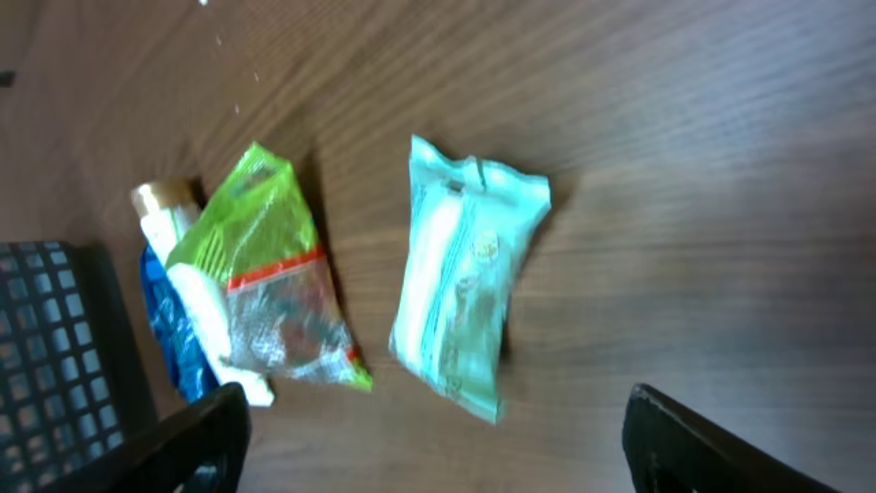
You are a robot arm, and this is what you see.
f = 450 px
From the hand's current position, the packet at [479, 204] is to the right.
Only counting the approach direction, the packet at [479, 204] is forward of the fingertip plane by 10.8 cm.
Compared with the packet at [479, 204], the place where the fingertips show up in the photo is lower.
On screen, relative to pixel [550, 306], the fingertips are lower.
